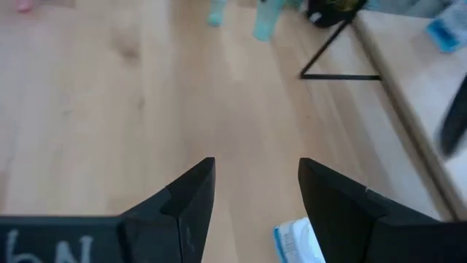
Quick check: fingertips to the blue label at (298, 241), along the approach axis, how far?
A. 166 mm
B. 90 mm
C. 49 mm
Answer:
B
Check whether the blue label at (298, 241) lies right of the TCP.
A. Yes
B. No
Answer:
A
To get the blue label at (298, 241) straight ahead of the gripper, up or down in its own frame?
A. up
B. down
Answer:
B
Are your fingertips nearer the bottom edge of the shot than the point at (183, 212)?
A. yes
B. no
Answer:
B
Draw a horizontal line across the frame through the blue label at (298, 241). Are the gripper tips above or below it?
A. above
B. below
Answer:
A
